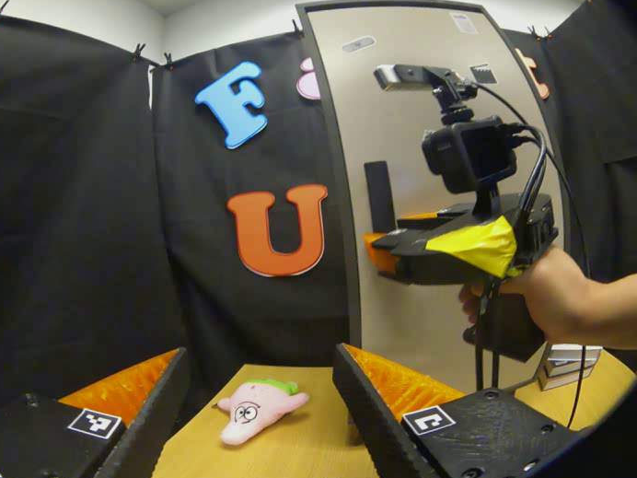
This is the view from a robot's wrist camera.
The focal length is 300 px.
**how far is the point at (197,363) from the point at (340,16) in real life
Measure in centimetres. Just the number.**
116.2

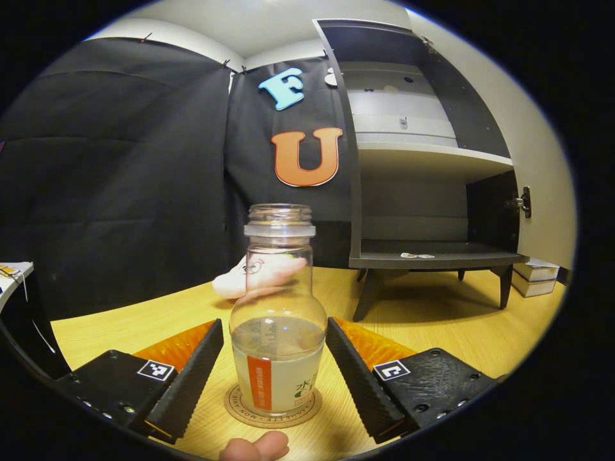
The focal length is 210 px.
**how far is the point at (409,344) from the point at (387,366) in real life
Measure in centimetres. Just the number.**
24.0

